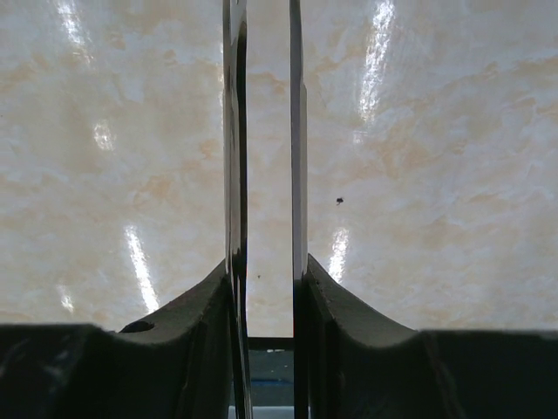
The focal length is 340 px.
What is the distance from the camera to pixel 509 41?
18.8cm

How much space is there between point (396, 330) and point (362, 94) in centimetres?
16.7

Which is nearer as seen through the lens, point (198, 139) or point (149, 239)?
point (198, 139)

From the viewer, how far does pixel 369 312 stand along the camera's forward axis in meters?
0.085

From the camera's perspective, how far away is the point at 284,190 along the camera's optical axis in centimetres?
24.4

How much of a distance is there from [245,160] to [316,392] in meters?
0.165

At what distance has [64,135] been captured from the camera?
0.712 ft

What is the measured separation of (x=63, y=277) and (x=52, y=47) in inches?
7.55

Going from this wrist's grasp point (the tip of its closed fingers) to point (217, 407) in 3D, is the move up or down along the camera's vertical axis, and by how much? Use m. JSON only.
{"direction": "down", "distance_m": 0.030}

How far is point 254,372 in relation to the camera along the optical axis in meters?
0.382

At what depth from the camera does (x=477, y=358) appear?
0.032 m

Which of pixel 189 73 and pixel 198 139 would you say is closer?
pixel 189 73

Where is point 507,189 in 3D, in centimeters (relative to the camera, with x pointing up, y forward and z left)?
(1.6, 24.7, -16.7)

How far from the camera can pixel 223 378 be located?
0.315ft

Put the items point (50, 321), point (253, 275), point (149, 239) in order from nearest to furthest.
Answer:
point (149, 239) → point (253, 275) → point (50, 321)

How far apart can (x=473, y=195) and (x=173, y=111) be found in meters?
0.217

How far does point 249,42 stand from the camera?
18.6 centimetres

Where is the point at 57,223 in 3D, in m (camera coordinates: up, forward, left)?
(-0.008, 0.258, 0.169)

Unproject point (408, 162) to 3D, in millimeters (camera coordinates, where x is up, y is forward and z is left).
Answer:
(34, 232, -88)

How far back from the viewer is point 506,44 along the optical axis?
0.189m

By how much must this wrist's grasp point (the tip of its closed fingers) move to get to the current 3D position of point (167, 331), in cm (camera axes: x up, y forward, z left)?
(-0.3, -8.2, 1.8)

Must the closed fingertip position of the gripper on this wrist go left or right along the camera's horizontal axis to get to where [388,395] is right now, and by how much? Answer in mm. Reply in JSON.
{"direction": "right", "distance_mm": 19}

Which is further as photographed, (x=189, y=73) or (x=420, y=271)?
(x=420, y=271)

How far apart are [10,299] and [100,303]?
81 mm

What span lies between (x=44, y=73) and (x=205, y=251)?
0.159 meters

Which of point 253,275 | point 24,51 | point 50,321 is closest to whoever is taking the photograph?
point 24,51

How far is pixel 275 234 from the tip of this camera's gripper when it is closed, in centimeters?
11.9
